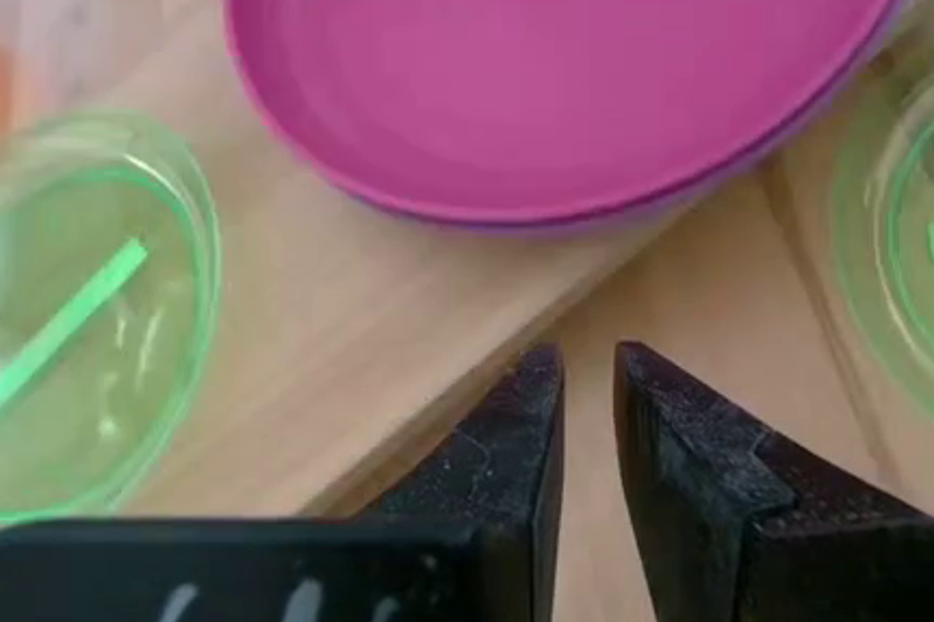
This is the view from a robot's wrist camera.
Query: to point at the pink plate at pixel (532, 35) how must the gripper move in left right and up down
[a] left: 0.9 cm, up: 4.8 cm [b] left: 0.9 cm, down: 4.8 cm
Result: a
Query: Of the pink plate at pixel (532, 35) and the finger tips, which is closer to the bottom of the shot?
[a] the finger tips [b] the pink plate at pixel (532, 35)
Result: a
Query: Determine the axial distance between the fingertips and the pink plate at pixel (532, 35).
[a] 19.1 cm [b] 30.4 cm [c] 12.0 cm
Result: c
